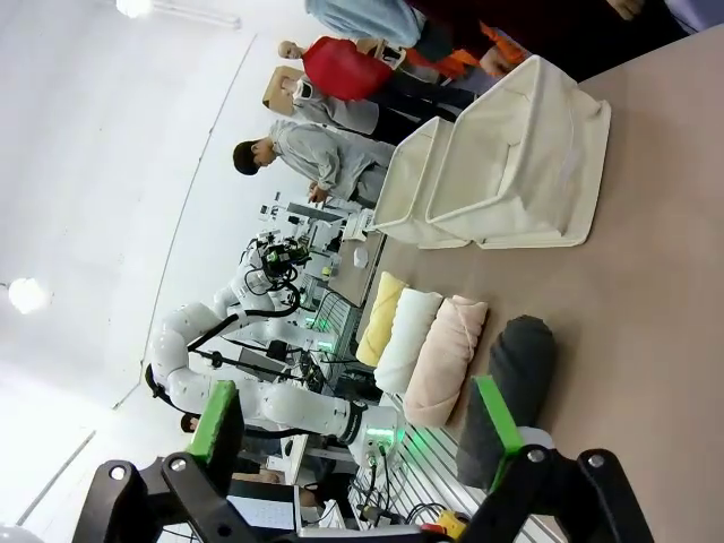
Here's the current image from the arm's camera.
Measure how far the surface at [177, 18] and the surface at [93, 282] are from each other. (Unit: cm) 374.8 centimeters
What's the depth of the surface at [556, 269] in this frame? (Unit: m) 0.512 meters
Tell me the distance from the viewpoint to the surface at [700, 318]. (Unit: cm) 28.1 centimeters
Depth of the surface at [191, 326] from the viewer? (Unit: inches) 43.6 inches
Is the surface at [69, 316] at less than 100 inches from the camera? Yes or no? No
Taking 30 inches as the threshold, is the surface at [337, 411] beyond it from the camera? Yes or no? Yes
